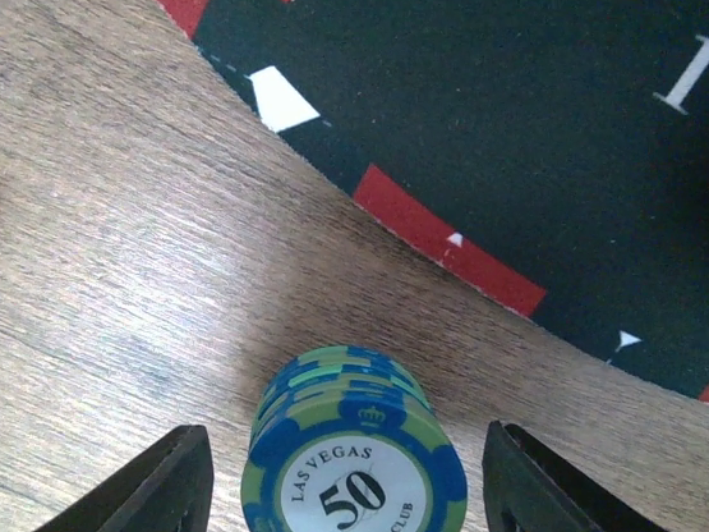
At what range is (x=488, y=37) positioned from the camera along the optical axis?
93 mm

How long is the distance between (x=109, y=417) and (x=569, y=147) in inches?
4.54

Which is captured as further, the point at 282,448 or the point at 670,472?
the point at 670,472

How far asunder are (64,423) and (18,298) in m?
0.03

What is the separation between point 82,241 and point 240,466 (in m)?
0.06

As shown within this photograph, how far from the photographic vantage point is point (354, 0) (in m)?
0.09

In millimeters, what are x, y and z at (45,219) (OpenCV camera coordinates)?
(-66, -10, 104)

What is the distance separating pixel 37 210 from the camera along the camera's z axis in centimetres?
10.3

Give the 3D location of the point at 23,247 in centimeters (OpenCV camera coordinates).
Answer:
(-7.2, -0.4, 10.5)

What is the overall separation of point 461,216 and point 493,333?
2.7cm

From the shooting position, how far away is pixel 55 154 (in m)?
0.10

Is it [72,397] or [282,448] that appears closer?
[282,448]

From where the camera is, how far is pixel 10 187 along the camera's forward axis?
102mm

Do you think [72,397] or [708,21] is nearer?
[708,21]

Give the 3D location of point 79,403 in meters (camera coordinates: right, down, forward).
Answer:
(-0.064, 0.032, 0.113)

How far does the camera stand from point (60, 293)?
107 millimetres

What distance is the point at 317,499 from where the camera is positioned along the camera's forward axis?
0.282 ft

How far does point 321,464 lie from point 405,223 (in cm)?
4.8

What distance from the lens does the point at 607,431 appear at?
0.11 meters

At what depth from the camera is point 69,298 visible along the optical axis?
0.352 feet

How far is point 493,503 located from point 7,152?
118mm
